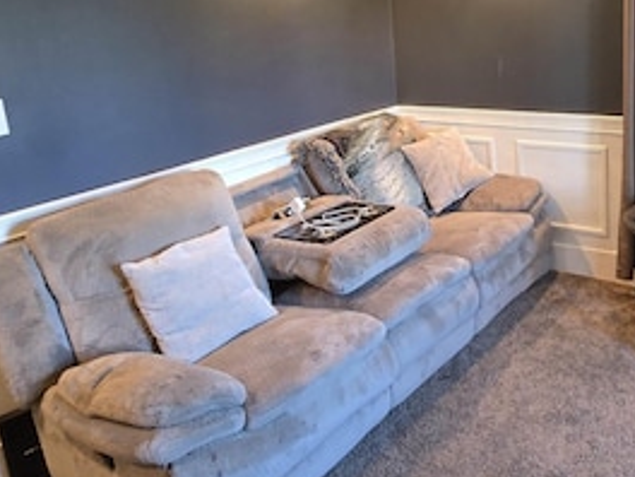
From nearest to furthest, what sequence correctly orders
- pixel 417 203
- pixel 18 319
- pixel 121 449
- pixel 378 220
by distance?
pixel 121 449 < pixel 18 319 < pixel 378 220 < pixel 417 203

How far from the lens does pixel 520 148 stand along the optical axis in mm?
3499

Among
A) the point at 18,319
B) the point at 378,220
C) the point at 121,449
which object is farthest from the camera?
the point at 378,220

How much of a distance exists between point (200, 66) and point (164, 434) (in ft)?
5.63

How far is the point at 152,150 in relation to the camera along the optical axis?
2960mm

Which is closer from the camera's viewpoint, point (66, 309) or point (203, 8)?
point (66, 309)

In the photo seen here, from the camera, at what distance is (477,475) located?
2247 mm

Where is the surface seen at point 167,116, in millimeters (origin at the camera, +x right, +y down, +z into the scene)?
(-625, -567, 2968)

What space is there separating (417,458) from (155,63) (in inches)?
76.6

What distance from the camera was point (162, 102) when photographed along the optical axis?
9.63ft

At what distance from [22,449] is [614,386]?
2.18 meters

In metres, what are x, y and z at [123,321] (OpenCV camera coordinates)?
(-0.60, 0.25, 2.47)

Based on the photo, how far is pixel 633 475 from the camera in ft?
6.81

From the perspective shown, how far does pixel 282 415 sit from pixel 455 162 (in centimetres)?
181

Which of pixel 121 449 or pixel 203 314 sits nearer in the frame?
pixel 121 449

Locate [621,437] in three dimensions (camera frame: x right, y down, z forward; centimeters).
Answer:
(114, 75, 225)

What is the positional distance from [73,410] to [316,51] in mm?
2079

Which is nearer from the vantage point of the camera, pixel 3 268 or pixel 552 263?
pixel 3 268

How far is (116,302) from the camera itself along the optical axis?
97.3 inches

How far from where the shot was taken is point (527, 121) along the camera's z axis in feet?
11.1

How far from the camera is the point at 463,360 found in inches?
114

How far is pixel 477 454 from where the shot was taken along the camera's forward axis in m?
2.34

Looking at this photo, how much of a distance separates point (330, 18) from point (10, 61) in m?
1.61
